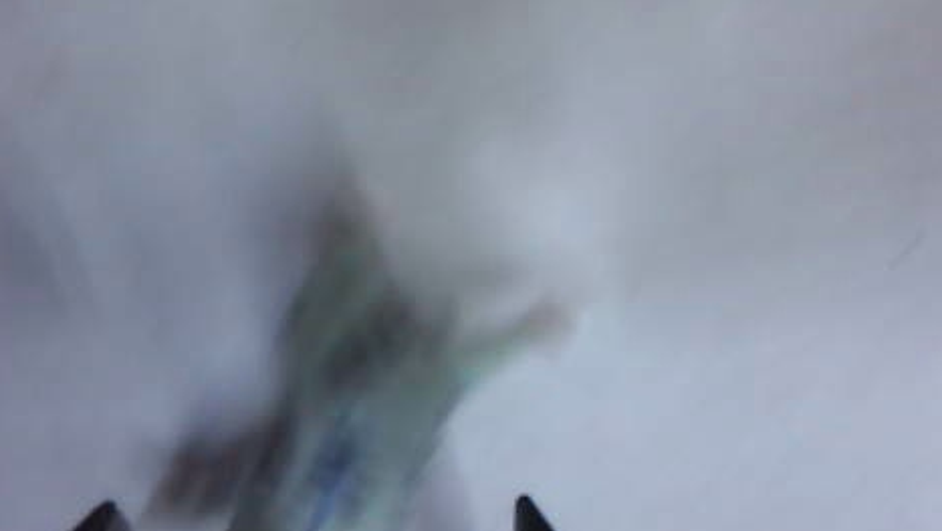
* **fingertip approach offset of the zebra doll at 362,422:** 29 mm
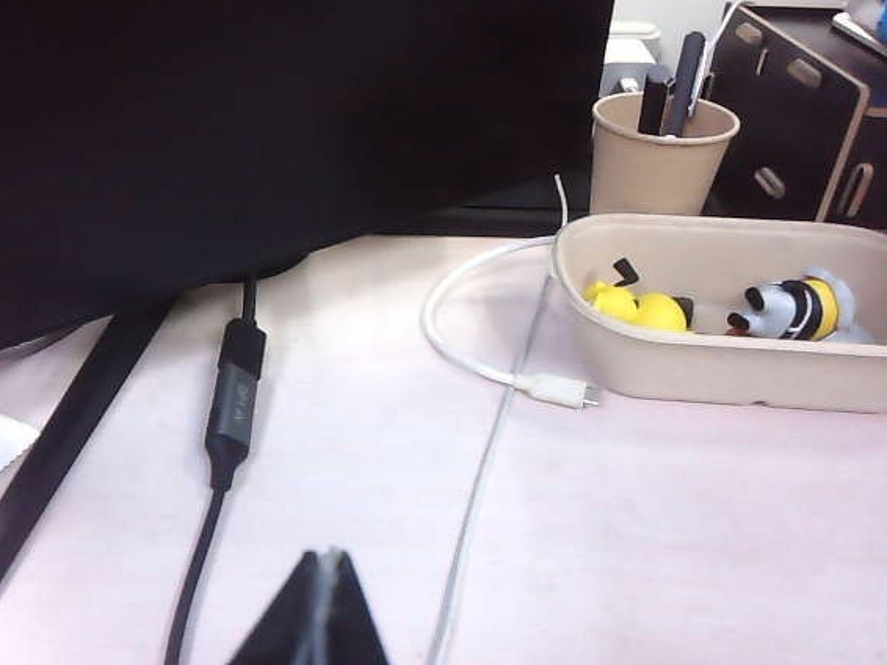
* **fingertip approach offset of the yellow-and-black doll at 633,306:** 234 mm
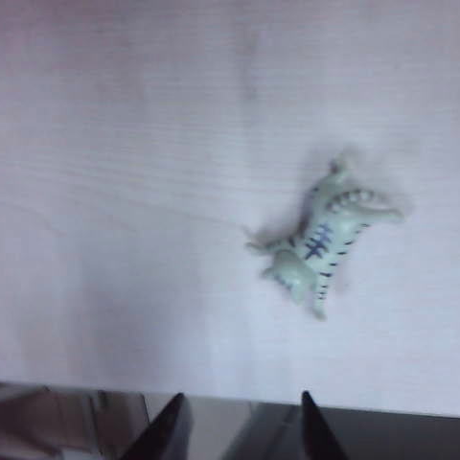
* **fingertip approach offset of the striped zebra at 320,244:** 73 mm
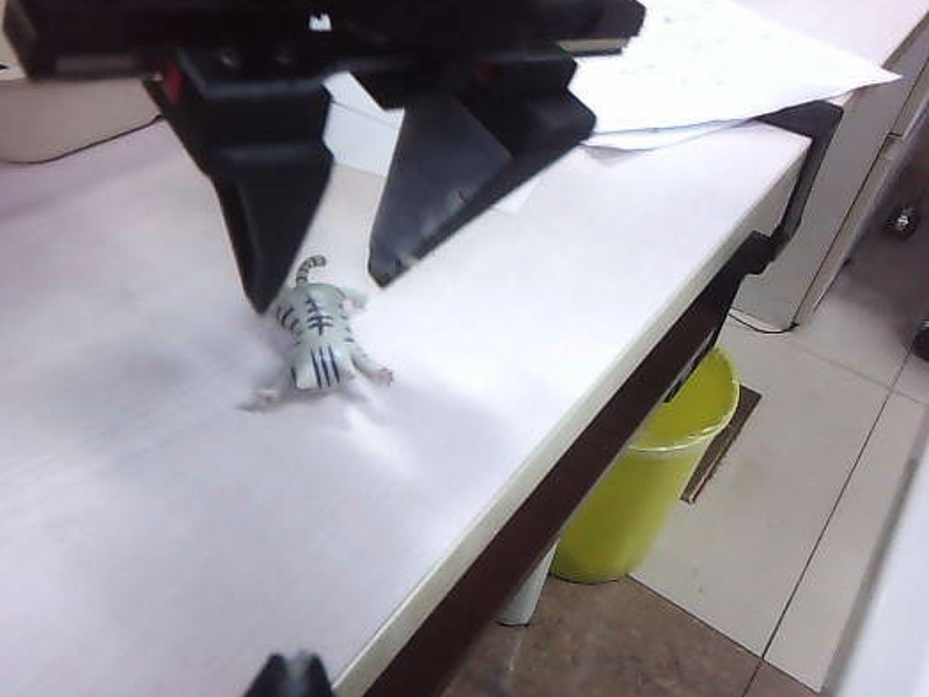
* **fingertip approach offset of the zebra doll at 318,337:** 163 mm
